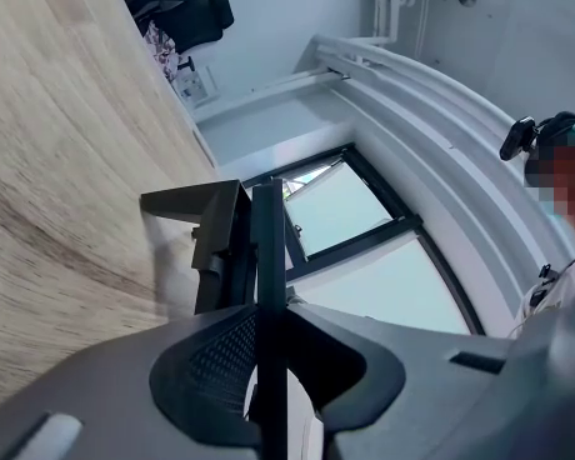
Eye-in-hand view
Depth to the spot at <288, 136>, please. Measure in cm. 145.8
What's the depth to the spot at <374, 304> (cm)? 113.4
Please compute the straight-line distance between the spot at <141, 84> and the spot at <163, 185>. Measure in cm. 16.4
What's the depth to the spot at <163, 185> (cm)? 19.0
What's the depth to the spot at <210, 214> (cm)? 12.2
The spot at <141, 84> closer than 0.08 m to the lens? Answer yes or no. no
